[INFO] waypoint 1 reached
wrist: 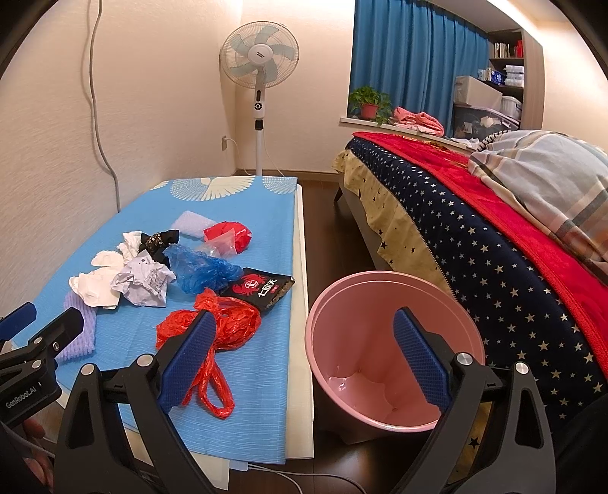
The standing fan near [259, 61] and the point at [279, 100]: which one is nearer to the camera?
The standing fan near [259, 61]
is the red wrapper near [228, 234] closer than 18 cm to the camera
No
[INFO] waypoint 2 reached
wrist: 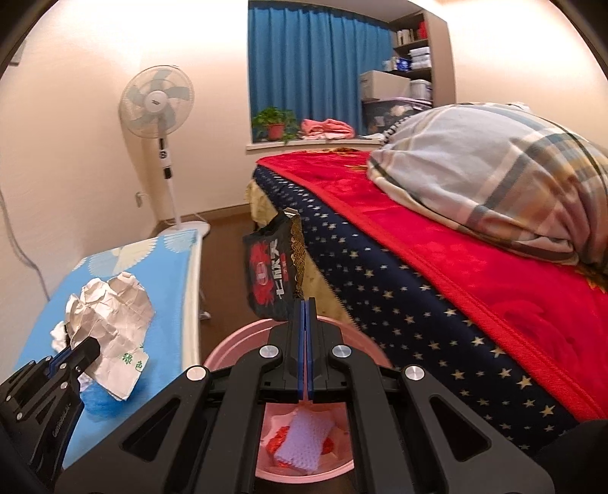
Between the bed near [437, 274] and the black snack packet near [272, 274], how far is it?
16.9 cm
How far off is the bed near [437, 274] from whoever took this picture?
21.1 cm
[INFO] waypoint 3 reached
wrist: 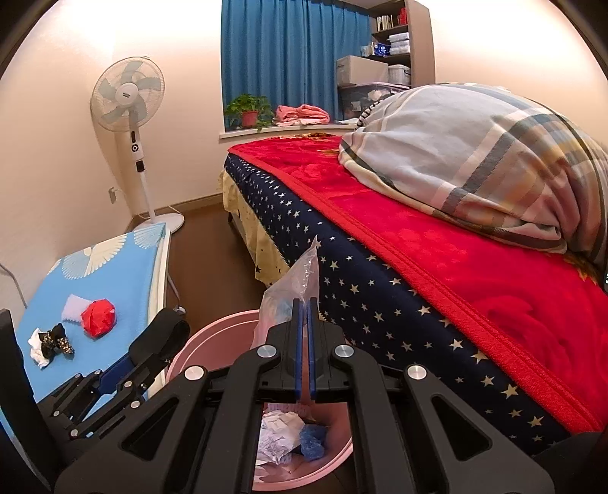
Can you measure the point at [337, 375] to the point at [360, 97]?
250.1 cm
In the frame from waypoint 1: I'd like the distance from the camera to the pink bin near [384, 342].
40.4 cm
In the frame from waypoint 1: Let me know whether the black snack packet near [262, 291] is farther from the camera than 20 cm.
Yes
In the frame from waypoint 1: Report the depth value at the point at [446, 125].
191.8 cm
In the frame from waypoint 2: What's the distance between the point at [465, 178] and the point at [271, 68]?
229.2 cm
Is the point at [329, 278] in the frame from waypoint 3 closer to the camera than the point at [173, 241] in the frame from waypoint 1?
Yes
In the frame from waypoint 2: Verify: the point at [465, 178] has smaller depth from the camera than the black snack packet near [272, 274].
No
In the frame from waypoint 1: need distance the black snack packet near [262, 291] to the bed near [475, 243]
30.8 cm
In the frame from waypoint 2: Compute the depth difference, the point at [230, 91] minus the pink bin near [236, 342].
94.7 cm
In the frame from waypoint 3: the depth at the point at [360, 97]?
193.5 cm
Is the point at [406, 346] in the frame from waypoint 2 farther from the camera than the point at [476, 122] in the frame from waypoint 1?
No
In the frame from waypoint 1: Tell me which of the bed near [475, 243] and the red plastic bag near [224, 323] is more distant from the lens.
The bed
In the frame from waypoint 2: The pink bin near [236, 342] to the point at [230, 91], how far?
159.1 cm
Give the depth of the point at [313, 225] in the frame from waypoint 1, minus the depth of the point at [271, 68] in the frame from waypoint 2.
-54.2 cm
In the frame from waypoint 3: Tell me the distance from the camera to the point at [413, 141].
27.7 cm
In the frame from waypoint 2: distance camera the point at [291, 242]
13.6 cm
